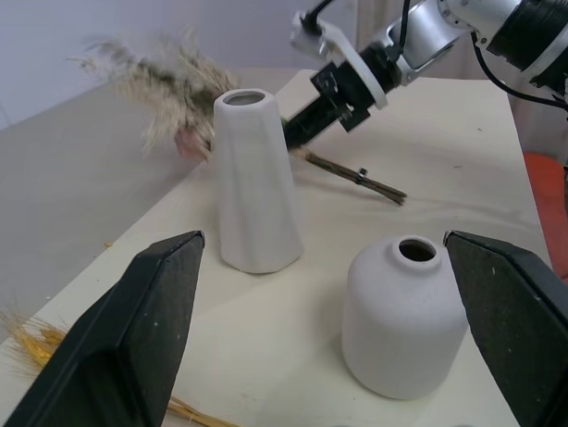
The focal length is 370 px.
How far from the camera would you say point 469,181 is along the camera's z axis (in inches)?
15.88

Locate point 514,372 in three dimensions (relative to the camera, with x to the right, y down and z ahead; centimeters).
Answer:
(4.6, 3.2, 7.1)

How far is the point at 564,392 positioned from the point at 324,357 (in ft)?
0.665

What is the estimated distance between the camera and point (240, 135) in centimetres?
26.1

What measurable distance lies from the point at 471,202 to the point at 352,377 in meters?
0.235

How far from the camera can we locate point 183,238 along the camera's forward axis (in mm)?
92

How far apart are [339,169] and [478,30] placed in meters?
0.177

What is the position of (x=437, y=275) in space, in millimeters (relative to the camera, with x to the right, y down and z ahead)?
(82, 33, 193)

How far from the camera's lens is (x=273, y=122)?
0.883 ft

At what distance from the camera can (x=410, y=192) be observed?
1.283ft

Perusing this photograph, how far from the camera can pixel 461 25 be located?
324 mm

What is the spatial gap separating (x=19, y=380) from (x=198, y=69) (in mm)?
285

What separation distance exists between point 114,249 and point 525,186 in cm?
43.5

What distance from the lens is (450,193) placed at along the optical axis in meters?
0.388

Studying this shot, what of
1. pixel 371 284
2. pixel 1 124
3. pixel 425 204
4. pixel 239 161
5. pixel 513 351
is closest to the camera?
pixel 513 351

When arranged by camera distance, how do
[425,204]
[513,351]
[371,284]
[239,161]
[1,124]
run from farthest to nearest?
[1,124] → [425,204] → [239,161] → [371,284] → [513,351]

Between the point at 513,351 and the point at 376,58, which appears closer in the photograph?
the point at 513,351

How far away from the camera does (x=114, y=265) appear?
1.108 ft

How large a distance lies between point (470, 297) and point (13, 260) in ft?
1.327

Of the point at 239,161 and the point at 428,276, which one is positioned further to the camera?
the point at 239,161

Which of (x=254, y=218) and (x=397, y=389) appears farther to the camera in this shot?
(x=254, y=218)

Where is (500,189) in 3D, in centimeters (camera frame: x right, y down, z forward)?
(23.4, -2.6, 38.9)

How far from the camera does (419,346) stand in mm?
191
